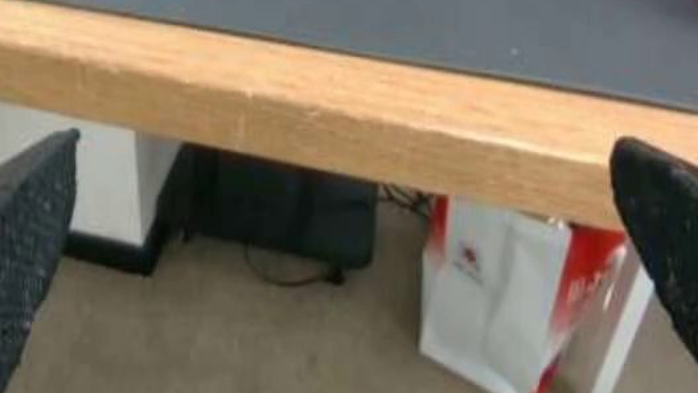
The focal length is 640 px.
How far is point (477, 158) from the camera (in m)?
0.238
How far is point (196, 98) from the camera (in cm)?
25.1
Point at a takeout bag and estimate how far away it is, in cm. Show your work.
Pixel: (512, 277)
Edges: (422, 292), (576, 323)
Apparent size = √((576 - 422)² + (323 - 292)²) = 157 px
Actual size ≈ 26.1 cm
Depth = focal length × actual size / apparent size = 640 × 26.1 / 157 = 106.4 cm
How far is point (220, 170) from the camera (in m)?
1.395
